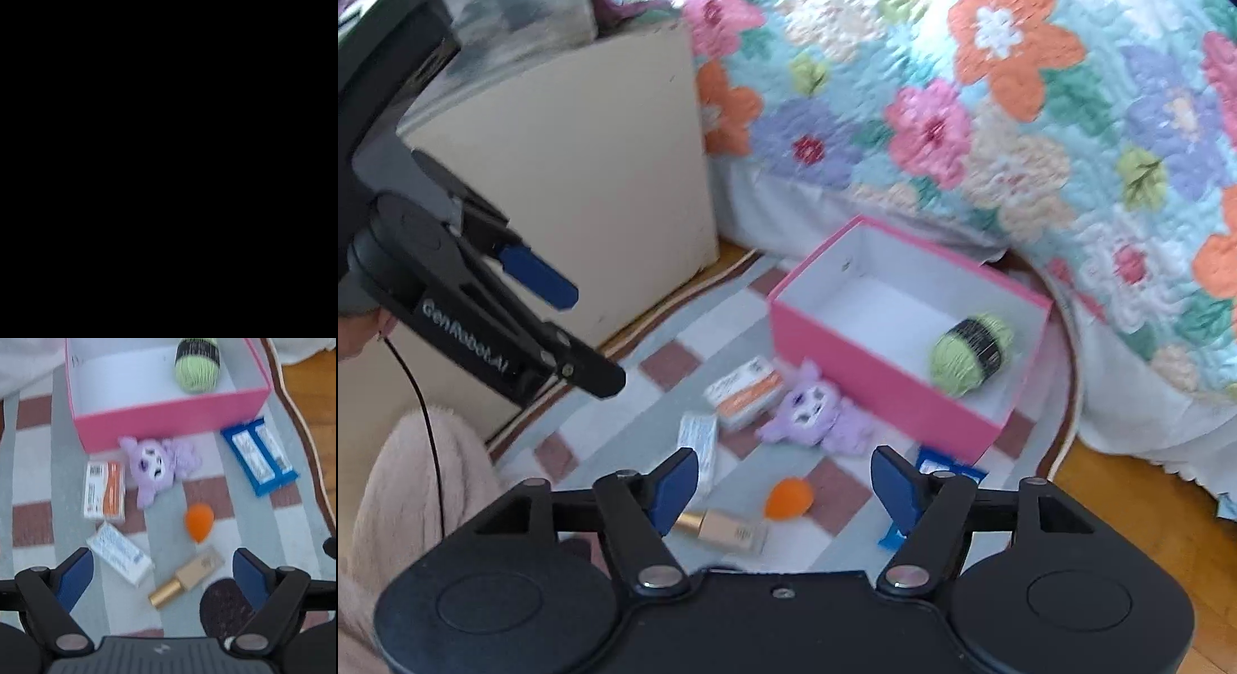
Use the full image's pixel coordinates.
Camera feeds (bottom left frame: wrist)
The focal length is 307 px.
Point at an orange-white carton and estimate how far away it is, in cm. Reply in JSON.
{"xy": [104, 491], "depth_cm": 41.9}
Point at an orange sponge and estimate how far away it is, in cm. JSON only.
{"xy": [198, 521], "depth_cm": 41.0}
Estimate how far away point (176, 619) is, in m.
0.386
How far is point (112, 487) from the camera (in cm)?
42.2
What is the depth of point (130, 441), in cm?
44.2
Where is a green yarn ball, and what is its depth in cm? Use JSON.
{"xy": [197, 360], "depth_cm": 46.8}
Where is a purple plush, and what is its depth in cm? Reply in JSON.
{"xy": [157, 467], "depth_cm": 43.3}
